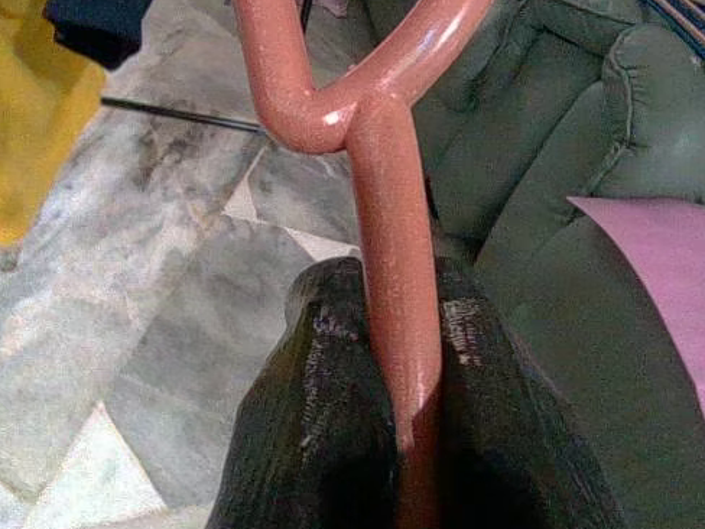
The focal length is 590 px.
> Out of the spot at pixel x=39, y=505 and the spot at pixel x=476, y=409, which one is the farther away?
Of the spot at pixel x=39, y=505 and the spot at pixel x=476, y=409, the one with the larger depth is the spot at pixel x=39, y=505.
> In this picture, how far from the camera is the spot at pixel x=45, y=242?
The picture puts the spot at pixel x=45, y=242 at a depth of 92.0 cm.
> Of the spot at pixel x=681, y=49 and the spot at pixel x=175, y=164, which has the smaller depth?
Of the spot at pixel x=681, y=49 and the spot at pixel x=175, y=164, nearest the camera position is the spot at pixel x=681, y=49.
